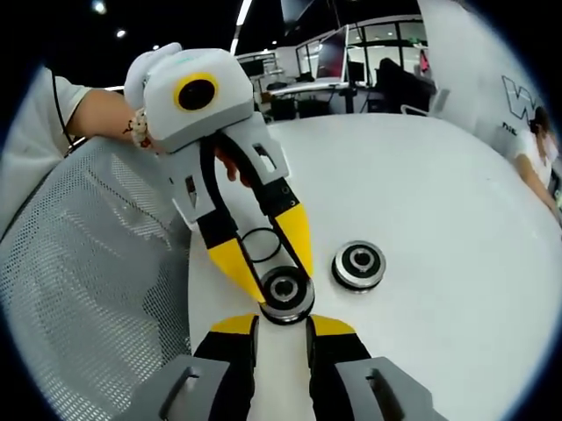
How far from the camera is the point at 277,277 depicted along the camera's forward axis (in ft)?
0.43

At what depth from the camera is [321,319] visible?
0.304 feet

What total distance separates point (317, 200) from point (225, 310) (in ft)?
0.52

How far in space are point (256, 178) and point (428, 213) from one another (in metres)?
0.21

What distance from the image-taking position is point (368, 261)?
0.13 meters

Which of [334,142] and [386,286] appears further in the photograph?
[334,142]

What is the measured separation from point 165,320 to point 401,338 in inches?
7.92

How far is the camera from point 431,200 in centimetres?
19.4

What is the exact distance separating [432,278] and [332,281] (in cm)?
9.8

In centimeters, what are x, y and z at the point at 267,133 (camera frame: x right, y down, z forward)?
(-1.2, -6.9, 12.9)

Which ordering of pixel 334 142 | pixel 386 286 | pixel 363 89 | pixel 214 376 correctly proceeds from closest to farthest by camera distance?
pixel 214 376, pixel 386 286, pixel 334 142, pixel 363 89

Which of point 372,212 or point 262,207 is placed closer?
point 262,207

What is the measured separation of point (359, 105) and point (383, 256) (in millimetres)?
2127

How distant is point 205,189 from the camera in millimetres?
117

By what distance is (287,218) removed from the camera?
0.392ft

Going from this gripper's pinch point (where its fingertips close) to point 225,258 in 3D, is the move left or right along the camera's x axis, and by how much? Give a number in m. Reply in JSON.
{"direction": "left", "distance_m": 0.040}

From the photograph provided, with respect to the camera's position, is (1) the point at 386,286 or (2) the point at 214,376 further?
(1) the point at 386,286

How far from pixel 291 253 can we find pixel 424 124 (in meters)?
0.75

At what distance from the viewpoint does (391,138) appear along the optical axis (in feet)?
1.19

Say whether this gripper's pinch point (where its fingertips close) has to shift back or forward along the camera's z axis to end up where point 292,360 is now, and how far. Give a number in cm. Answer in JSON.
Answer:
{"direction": "back", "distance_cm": 2.2}

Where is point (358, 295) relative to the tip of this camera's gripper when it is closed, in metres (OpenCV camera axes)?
(0.056, -0.005, 0.006)

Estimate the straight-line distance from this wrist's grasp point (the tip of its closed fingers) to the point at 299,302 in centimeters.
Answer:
1.4

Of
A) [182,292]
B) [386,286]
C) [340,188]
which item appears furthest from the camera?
[340,188]

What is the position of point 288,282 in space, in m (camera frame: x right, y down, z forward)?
(0.004, 0.042, 0.129)

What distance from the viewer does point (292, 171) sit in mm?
278

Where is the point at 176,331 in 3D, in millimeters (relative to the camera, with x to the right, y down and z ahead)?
(-99, 100, 132)

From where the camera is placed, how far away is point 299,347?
0.360ft
